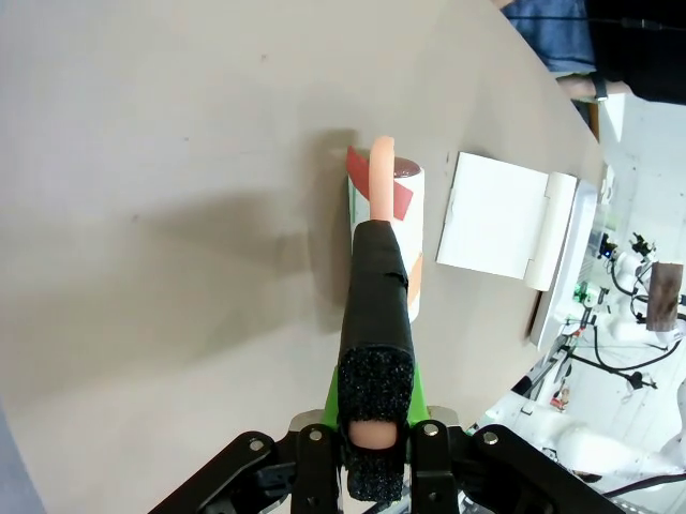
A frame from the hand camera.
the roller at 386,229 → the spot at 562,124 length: 550 mm
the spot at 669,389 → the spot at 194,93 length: 4137 mm
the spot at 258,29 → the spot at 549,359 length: 2344 mm
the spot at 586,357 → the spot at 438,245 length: 2626 mm
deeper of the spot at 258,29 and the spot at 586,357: the spot at 586,357
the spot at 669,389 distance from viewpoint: 2673 mm
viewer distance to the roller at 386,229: 154 mm
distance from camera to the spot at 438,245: 342 mm
